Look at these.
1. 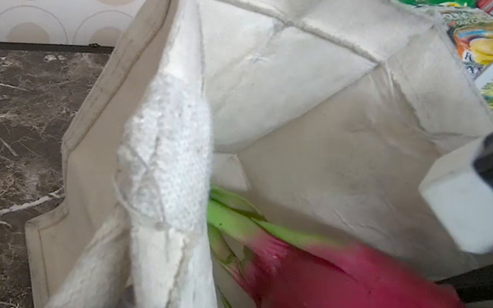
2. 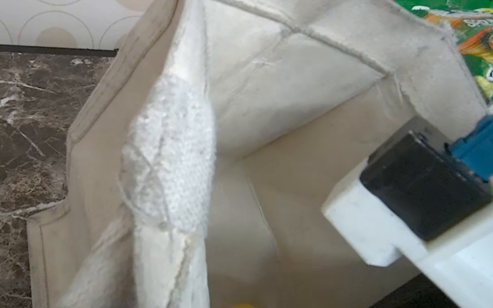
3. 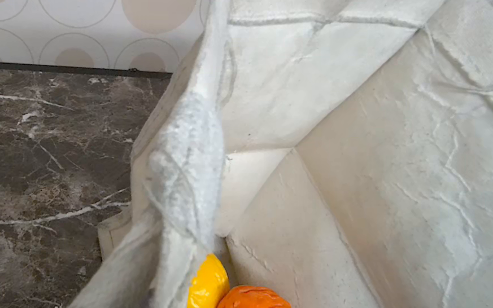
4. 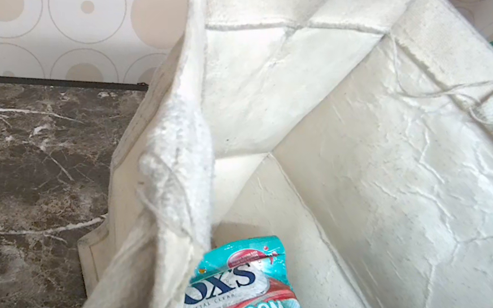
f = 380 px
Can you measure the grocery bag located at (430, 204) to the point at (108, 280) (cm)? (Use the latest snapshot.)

The grocery bag located at (430, 204) and the point at (108, 280) sit about 21.8 centimeters from each other.

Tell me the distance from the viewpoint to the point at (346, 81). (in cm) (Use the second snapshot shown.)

Looking through the camera, the point at (346, 81) is about 23.2 centimeters away.

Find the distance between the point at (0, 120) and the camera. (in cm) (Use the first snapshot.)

The camera sees the point at (0, 120) at a depth of 35.6 centimeters.

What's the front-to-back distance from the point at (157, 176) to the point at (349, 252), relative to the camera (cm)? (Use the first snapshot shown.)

The extra depth of the point at (349, 252) over the point at (157, 176) is 12.2 centimeters.

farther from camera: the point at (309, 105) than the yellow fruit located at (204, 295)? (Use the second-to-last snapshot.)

no

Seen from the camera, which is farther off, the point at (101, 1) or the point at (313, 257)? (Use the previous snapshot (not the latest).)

Measured from the camera, the farther of the point at (101, 1) and the point at (313, 257) is the point at (101, 1).

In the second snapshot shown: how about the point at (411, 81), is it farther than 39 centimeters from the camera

no

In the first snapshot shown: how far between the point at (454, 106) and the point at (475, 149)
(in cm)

Between the point at (454, 106) and the point at (475, 149), the distance is 7.5 centimeters.

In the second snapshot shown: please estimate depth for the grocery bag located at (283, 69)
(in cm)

The grocery bag located at (283, 69) lies at roughly 21.1 centimeters from the camera.

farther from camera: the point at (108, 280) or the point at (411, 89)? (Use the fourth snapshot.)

Checking the point at (108, 280) against the point at (411, 89), the farther from the camera turns out to be the point at (411, 89).

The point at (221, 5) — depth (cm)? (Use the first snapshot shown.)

The camera depth at the point at (221, 5) is 16.0 centimeters.

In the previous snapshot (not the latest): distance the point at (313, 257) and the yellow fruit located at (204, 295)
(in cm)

The actual distance between the point at (313, 257) and the yellow fruit located at (204, 295) is close to 9.0 centimeters.

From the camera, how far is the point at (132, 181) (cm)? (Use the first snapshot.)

The z-distance from the camera to the point at (132, 181) is 8.7 centimeters.

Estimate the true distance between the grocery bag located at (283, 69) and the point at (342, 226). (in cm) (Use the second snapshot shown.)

From the grocery bag located at (283, 69) to the point at (342, 226) it is 9.1 centimeters.

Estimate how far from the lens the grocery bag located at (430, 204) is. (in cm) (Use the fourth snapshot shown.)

In camera coordinates, the grocery bag located at (430, 204) has a depth of 26.0 centimeters.

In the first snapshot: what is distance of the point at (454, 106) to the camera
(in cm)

The camera sees the point at (454, 106) at a depth of 22.8 centimeters.

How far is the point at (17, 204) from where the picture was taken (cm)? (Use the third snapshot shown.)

The point at (17, 204) has a depth from the camera of 34.6 centimeters.

